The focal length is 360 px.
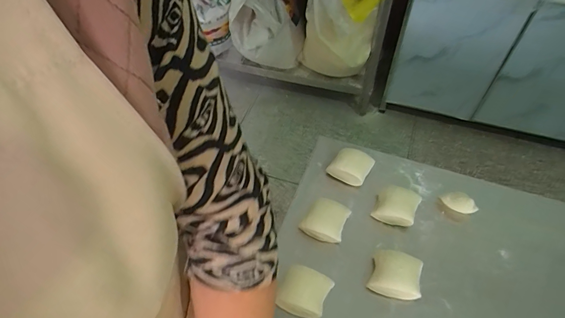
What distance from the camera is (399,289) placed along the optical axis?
507 mm

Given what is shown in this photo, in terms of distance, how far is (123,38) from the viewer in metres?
0.147

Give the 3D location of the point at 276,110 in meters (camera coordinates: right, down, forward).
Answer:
(-0.030, -0.233, 1.741)

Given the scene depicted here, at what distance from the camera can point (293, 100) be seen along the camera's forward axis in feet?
5.617

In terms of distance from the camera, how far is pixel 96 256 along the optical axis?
0.532 ft

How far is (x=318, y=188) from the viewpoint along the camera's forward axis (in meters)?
0.659

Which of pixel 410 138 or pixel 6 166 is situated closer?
pixel 6 166

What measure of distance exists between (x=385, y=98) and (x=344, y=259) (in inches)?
49.76

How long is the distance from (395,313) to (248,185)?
1.160 feet

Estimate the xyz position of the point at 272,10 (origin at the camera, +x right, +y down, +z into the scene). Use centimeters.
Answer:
(-3.8, -57.5, 141.0)

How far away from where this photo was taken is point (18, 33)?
12.5cm

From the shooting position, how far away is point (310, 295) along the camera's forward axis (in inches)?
19.71

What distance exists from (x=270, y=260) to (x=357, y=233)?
0.951 ft

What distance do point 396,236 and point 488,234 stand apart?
14.2cm

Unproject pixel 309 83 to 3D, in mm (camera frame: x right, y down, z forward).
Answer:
(124, -341, 1639)

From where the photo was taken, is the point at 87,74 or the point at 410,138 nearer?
the point at 87,74

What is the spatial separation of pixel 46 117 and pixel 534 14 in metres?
1.507

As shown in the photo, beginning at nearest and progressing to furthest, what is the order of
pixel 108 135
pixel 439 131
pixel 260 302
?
1. pixel 108 135
2. pixel 260 302
3. pixel 439 131

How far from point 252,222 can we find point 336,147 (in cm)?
39.3

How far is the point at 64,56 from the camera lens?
13.3cm

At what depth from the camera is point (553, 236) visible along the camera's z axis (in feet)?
1.868

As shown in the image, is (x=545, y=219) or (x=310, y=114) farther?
(x=310, y=114)

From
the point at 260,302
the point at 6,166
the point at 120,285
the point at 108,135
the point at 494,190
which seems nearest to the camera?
the point at 6,166
